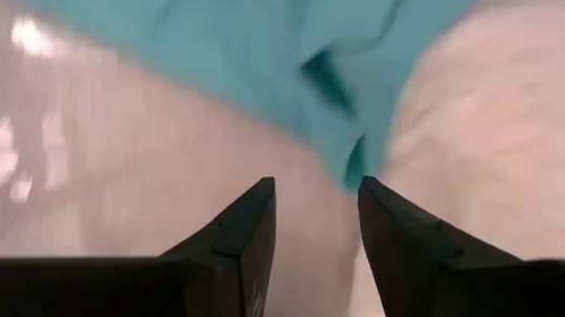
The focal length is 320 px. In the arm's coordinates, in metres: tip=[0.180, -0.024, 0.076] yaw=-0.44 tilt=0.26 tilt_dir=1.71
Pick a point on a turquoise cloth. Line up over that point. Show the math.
Turquoise cloth: at (296, 34)
Spot straight below the gripper: (325, 150)
Gap right in the image ≈ -0.017 m
Gap up in the image ≈ 0.065 m
Image right, in the arm's axes = (cos(yaw), sin(yaw)) = (cos(-0.44), sin(-0.44)) = (0.905, -0.426)
Image up, in the arm's axes = (-sin(yaw), cos(yaw)) = (0.426, 0.905)
Move = gap right · image right + gap up · image up = -0.017 · (0.905, -0.426) + 0.065 · (0.426, 0.905) = (0.012, 0.066) m
Goal = tip + move = (0.180, -0.024) + (0.012, 0.066) = (0.192, 0.042) m
Distance to move = √(0.012² + 0.066²) = 0.067 m
Lined up already (within 0.02 m)? 0.067 ≥ 0.02, so no
